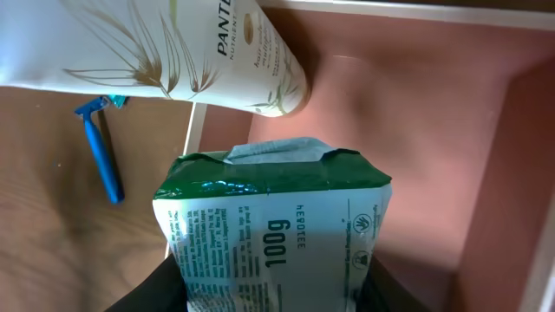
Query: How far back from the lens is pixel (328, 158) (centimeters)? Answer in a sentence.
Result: The depth of pixel (328, 158) is 8 cm.
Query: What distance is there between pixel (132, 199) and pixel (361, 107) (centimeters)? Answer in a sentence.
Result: The straight-line distance between pixel (132, 199) and pixel (361, 107) is 25 cm.
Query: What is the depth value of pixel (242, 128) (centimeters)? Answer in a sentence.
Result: Looking through the camera, pixel (242, 128) is about 24 cm away.
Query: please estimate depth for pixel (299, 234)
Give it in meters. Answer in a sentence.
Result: The depth of pixel (299, 234) is 0.07 m.
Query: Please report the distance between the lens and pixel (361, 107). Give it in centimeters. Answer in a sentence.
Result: Pixel (361, 107) lies at roughly 23 cm from the camera.
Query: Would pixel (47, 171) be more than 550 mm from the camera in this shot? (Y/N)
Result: N
